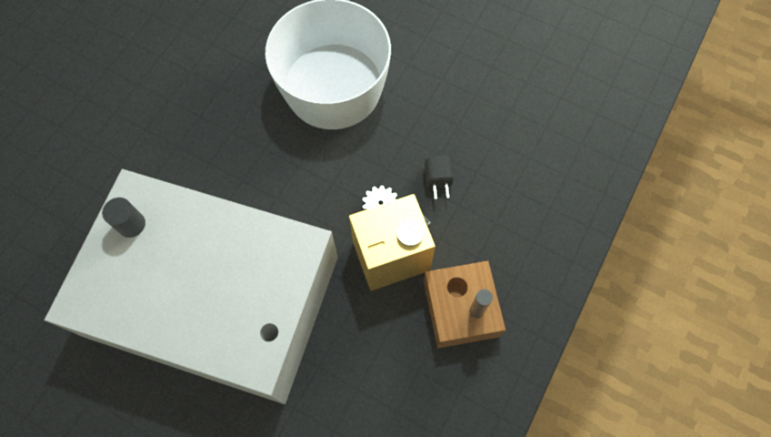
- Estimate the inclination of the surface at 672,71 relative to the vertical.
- 90°.
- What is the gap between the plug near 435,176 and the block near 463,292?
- 7.9 centimeters.
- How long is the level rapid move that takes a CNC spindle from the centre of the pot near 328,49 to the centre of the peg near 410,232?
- 22.3 centimeters.
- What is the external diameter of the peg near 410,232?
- 2.4 centimeters.
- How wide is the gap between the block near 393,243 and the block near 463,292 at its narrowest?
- 0.8 centimeters.
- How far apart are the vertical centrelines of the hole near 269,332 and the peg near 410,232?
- 15.3 centimeters.
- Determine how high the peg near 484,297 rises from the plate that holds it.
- 5.3 centimeters.
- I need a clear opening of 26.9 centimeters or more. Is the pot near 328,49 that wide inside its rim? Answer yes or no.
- No.
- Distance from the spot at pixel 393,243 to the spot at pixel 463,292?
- 9.9 centimeters.
